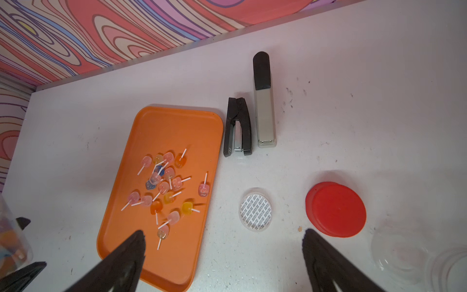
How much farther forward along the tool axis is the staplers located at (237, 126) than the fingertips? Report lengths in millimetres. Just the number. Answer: 220
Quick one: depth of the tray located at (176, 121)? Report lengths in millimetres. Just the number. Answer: 361
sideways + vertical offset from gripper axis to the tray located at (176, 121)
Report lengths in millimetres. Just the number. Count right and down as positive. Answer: -111, 28
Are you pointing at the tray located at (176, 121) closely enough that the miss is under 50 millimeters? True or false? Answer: false
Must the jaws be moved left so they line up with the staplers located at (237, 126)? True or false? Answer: false
